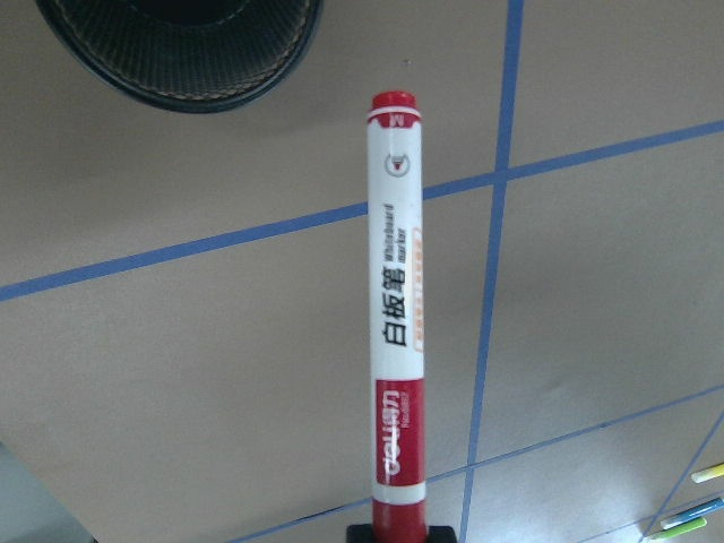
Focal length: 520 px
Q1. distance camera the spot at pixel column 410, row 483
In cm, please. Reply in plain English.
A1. That's 14.0 centimetres.

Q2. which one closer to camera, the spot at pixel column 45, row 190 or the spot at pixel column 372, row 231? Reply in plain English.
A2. Closer: the spot at pixel column 372, row 231

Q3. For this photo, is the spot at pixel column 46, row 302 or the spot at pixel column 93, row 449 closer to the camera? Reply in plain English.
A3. The spot at pixel column 46, row 302 is nearer the lens.

